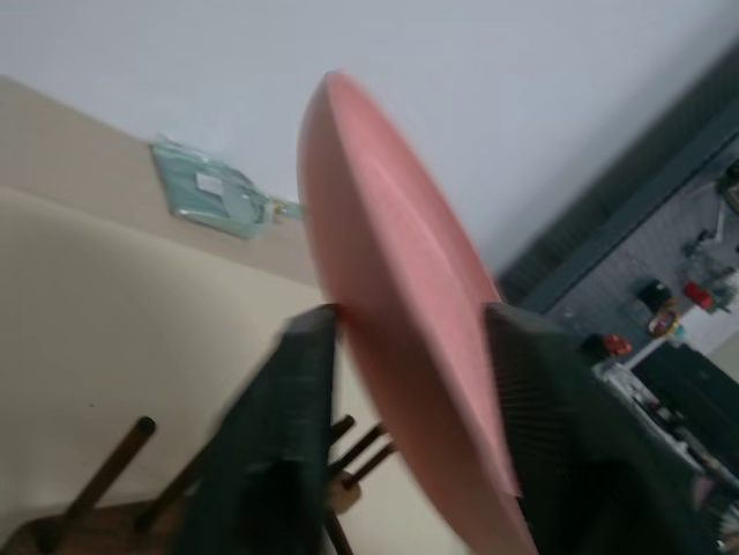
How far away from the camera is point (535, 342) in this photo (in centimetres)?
8.0

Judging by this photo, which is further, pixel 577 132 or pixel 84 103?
pixel 577 132

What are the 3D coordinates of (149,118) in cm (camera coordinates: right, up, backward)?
(-25.5, 18.9, -52.9)

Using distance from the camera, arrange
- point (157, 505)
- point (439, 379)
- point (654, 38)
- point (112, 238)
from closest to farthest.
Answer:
point (439, 379)
point (157, 505)
point (112, 238)
point (654, 38)

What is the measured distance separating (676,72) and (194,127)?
967 mm

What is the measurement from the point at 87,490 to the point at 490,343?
163mm

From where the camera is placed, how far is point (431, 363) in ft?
0.279

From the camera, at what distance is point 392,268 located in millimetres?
90

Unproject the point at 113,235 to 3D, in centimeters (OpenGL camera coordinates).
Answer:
(-20.9, 3.7, -37.4)

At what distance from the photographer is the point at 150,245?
15.73 inches

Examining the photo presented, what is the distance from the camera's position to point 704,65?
0.968 metres

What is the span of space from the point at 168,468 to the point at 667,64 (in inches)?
43.84

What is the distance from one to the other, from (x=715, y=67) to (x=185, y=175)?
44.67 inches

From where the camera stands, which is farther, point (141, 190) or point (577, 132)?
point (577, 132)

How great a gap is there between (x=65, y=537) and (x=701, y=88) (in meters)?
1.327

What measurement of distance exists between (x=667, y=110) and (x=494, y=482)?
1.221 m

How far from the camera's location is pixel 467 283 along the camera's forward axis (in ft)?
0.861

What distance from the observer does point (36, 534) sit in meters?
0.176

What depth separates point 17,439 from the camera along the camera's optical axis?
0.210 meters

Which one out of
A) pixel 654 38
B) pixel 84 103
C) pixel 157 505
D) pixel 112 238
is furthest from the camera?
pixel 654 38

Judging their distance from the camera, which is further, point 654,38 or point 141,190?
point 654,38

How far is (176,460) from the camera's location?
0.257 m

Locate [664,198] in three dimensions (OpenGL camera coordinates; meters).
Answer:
(0.624, 0.172, -0.951)
